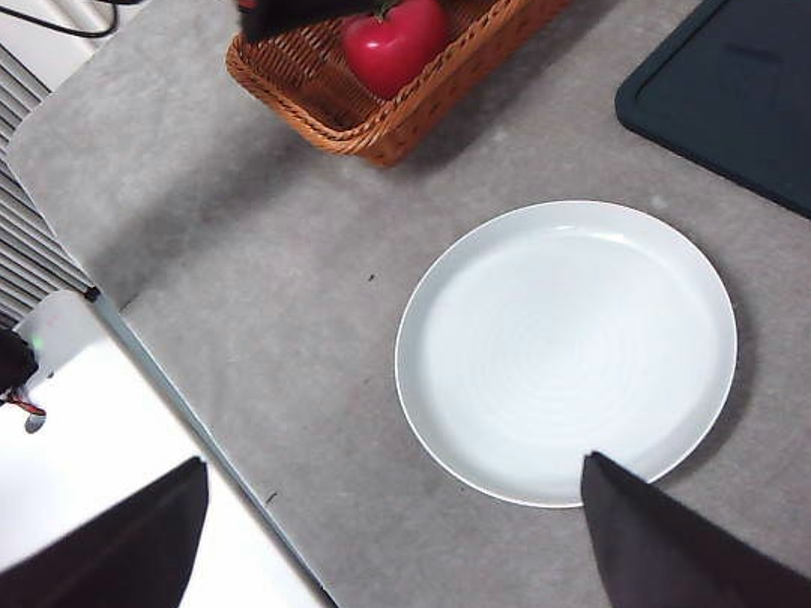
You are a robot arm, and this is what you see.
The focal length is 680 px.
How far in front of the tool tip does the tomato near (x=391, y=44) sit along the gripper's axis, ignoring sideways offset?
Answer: around 39.0 cm
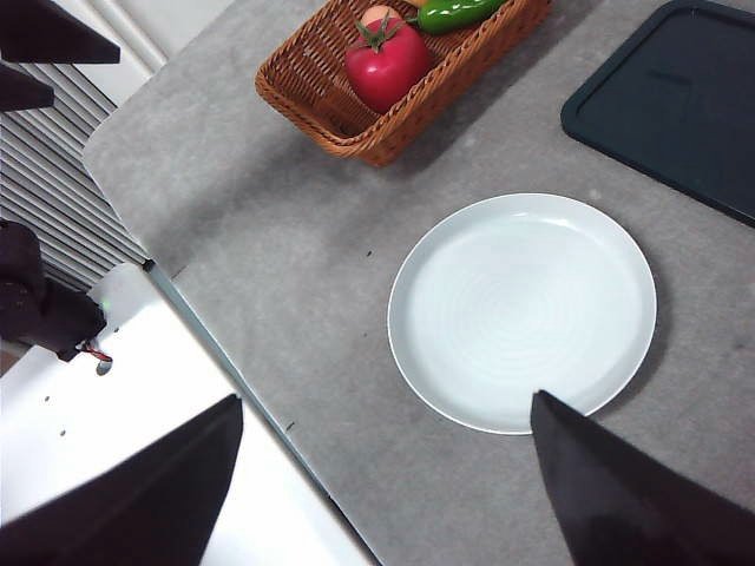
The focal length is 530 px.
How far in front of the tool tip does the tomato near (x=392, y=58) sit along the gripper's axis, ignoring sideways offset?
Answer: around 39.1 cm
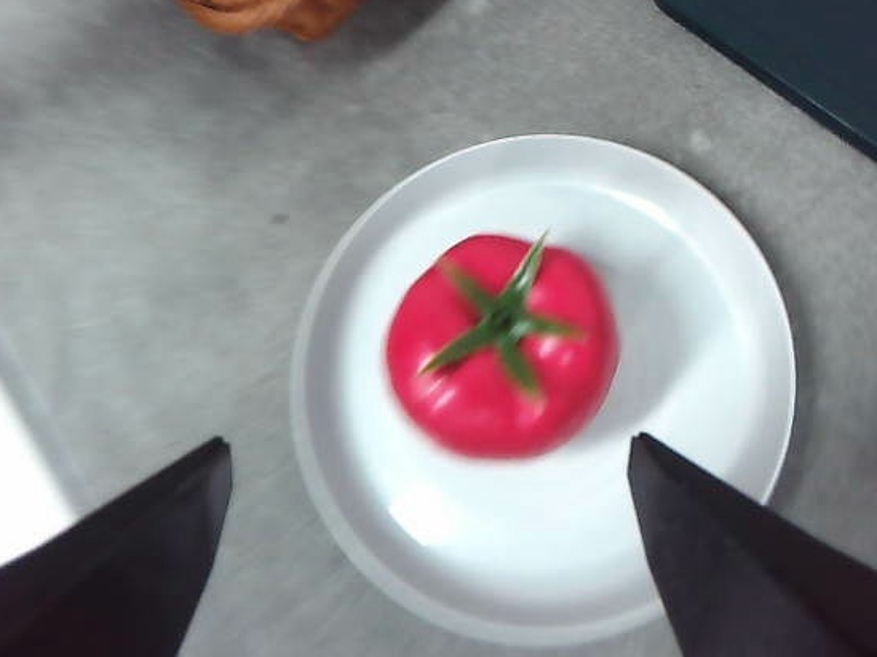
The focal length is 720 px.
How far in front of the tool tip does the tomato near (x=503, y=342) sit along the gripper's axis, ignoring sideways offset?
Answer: around 10.7 cm
